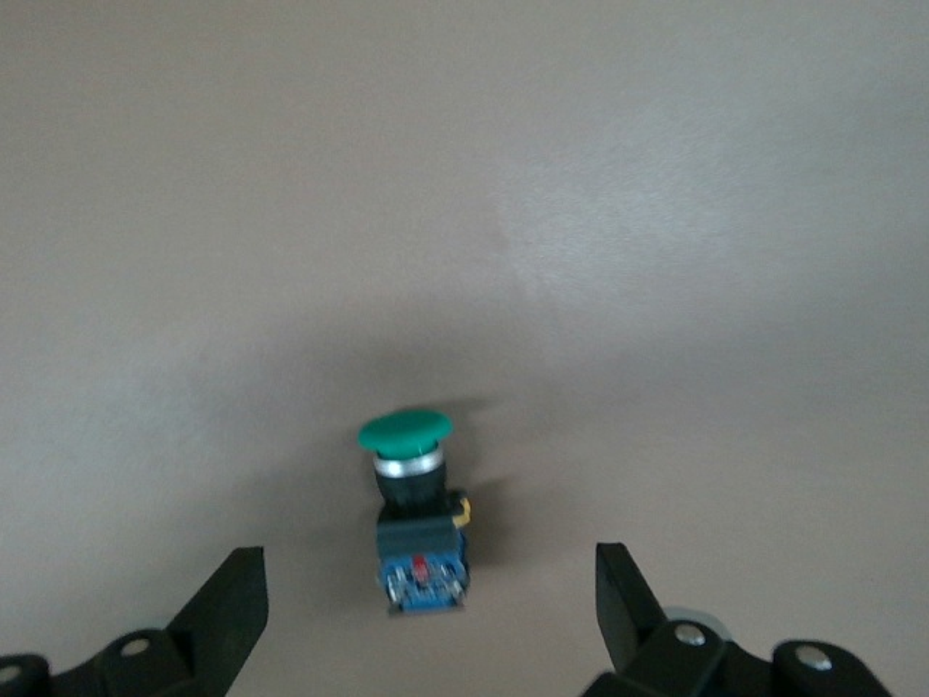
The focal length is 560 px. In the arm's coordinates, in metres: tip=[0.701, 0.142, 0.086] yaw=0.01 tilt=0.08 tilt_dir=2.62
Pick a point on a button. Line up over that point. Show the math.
Button: at (415, 510)
Going straight down, the gripper lands at: (455, 469)
Offset right in the picture ≈ -0.015 m
Offset up in the picture ≈ -0.012 m
Picture right, in the arm's axes = (cos(yaw), sin(yaw)) = (cos(0.01), sin(0.01)) = (1.000, 0.010)
Picture up, in the arm's axes = (-sin(yaw), cos(yaw)) = (-0.010, 1.000)
Move = offset right * picture right + offset up * picture up = -0.015 * (1.000, 0.010) + (-0.012) * (-0.010, 1.000) = (-0.015, -0.012) m
New position = tip + move = (0.701, 0.142) + (-0.015, -0.012) = (0.686, 0.130) m
Distance to move = sqrt((-0.015)^2 + (-0.012)^2) = 0.019 m
Already lined up (within 0.02 m)? 0.019 < 0.02, so yes
